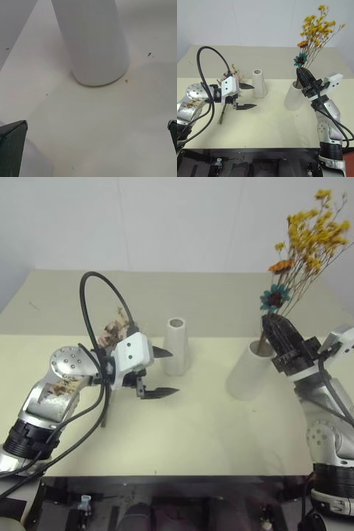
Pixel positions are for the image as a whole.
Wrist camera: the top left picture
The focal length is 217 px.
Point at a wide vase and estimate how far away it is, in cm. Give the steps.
Position in the image: (90, 35)
Edge pixels: (62, 36), (119, 20)
Size in the image = sqrt((119 - 62)**2 + (36 - 20)**2) = 59 px
Actual size ~ 6.7 cm
Distance from the camera = focal length * actual size / size in the image = 217 * 6.7 / 59 = 24.6 cm
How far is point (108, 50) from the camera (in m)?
0.247
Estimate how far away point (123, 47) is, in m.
0.264
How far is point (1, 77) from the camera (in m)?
0.373
